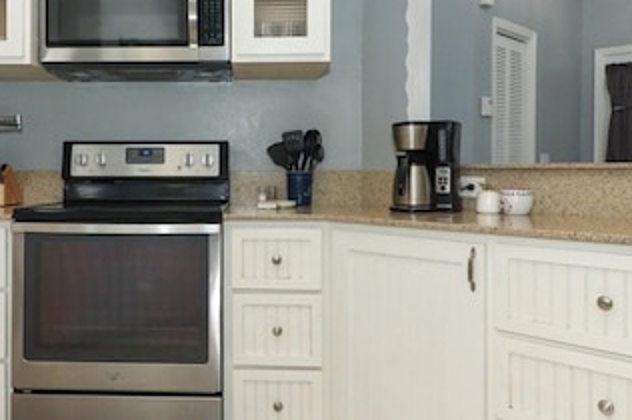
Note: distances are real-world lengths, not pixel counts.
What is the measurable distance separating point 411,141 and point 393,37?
2.24 ft

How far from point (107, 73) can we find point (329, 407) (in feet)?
5.46

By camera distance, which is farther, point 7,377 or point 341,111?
point 341,111

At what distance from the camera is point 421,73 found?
2.46 metres

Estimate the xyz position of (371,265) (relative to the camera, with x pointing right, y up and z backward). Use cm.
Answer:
(17, -18, -193)

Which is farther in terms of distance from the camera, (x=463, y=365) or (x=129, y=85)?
(x=129, y=85)

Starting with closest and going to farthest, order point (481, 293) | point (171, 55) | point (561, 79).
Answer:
point (481, 293) < point (171, 55) < point (561, 79)

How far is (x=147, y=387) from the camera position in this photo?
1930mm

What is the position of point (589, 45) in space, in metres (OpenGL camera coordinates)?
(1.68, 1.06, -3.64)

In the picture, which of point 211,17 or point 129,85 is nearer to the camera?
point 211,17

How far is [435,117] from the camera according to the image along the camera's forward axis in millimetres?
2763

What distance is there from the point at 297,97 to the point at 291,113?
0.27 feet

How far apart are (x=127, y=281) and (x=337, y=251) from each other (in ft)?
2.58

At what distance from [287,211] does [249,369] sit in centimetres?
62

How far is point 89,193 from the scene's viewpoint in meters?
2.31

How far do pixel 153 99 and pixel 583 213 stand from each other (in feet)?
6.13

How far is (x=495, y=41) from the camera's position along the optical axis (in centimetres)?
329

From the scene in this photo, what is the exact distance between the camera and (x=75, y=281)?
1.89 meters

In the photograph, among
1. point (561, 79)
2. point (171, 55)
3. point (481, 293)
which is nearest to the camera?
point (481, 293)

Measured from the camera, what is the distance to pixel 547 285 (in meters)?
1.62

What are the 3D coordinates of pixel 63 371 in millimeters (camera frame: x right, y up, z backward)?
(-947, -596, -1883)

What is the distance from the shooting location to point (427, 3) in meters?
2.44

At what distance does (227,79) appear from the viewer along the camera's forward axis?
2.47 m
